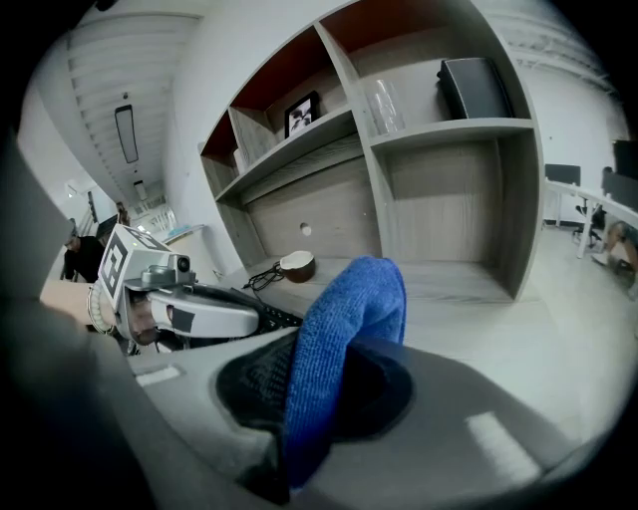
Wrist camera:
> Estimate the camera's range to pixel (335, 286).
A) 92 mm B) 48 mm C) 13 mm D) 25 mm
A
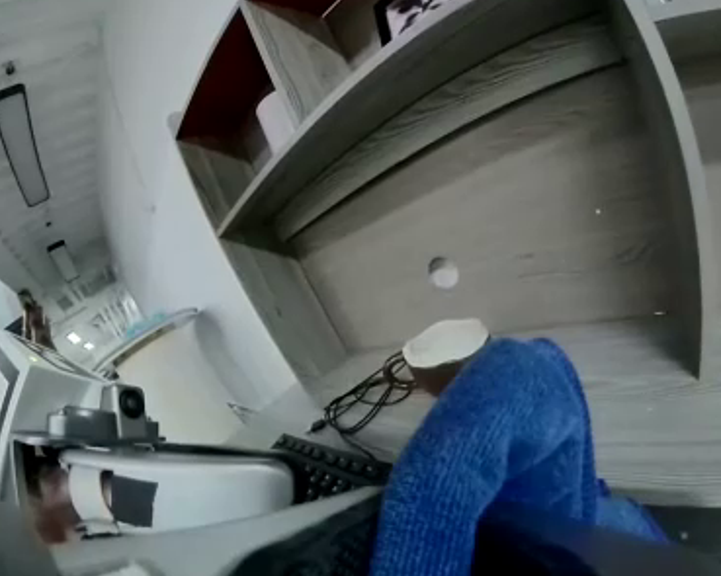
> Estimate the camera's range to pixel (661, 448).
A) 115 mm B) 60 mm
A
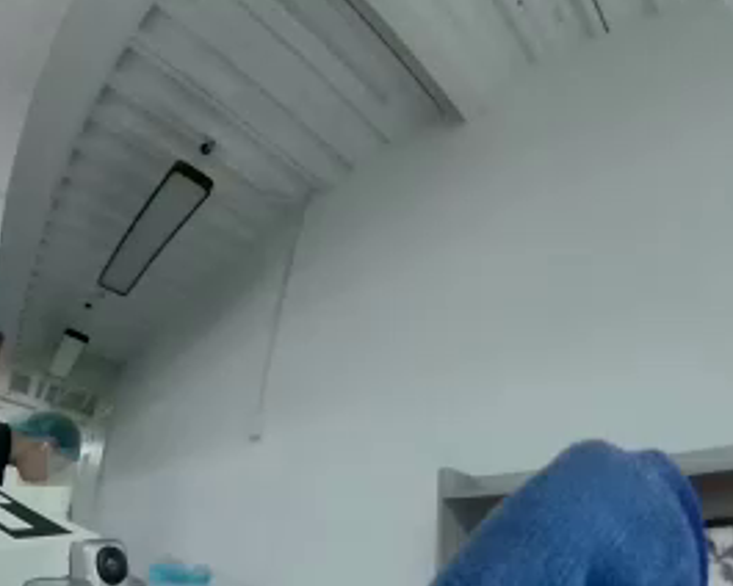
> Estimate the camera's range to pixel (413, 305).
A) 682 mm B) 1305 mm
B
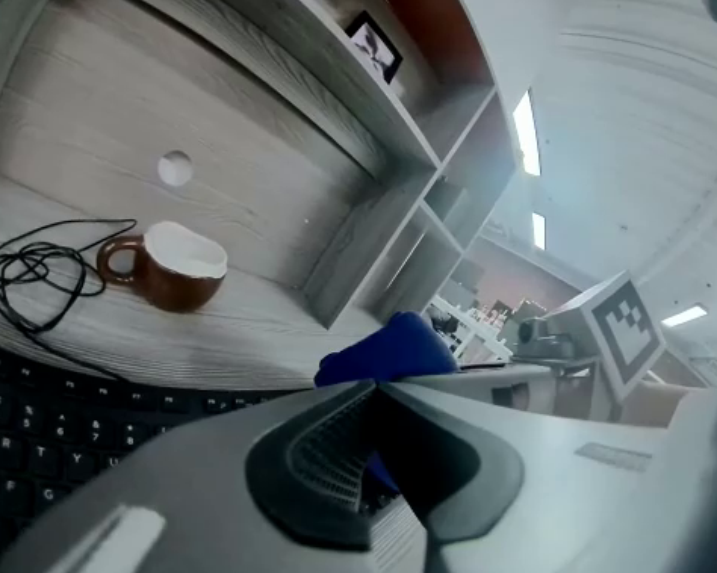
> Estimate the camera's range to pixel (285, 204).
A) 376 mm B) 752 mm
A
